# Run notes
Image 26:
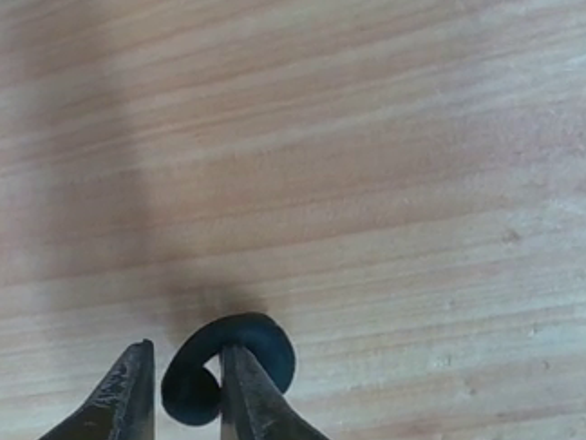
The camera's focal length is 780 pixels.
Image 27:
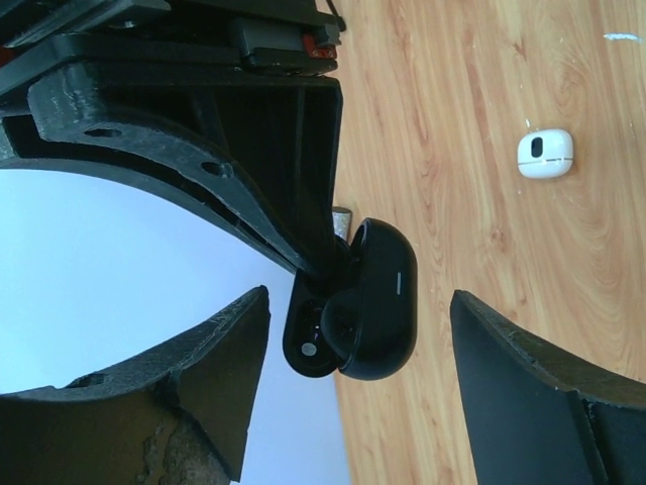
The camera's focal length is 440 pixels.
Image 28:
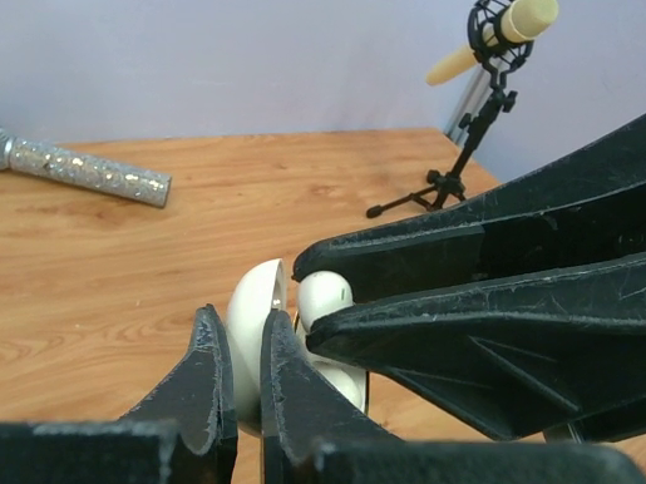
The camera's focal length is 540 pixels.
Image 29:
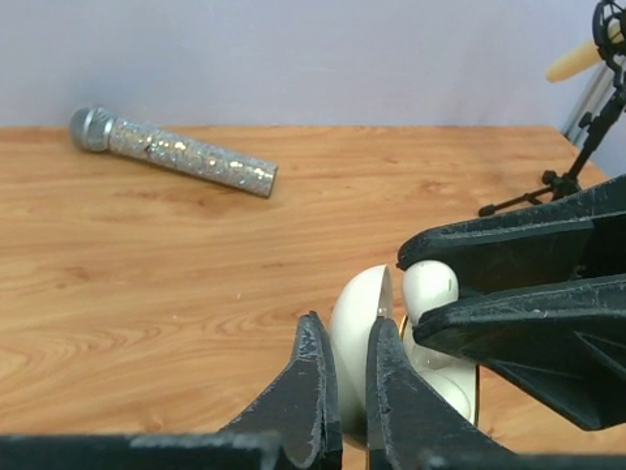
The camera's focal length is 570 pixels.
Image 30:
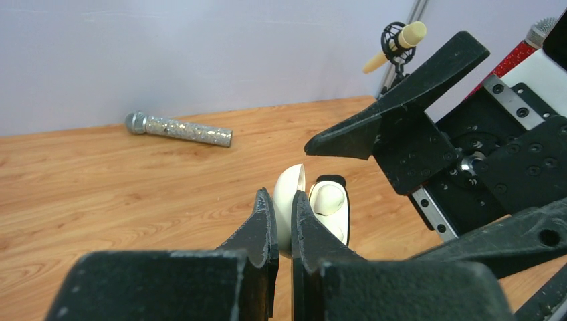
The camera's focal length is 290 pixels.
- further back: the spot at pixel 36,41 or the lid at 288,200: the spot at pixel 36,41
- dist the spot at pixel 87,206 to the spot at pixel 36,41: 305 millimeters
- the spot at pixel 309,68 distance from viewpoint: 840 millimeters
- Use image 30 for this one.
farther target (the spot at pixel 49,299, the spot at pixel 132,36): the spot at pixel 132,36
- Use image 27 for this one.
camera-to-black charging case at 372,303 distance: 154 millimeters
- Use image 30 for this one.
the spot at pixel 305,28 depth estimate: 748 millimeters
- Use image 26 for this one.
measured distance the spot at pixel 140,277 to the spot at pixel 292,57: 53 millimeters
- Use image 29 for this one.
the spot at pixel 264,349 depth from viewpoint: 510 millimeters
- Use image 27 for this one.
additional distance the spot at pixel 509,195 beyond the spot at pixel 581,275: 61 millimeters
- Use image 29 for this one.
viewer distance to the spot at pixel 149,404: 447 millimeters
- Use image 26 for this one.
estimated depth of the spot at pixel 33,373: 162 millimeters
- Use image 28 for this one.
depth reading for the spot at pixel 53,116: 652 millimeters
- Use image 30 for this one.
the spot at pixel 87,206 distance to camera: 480 millimeters
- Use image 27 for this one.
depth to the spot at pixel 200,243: 749 millimeters
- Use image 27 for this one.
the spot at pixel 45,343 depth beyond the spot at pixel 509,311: 167 millimeters
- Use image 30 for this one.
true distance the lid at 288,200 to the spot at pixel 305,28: 723 millimeters
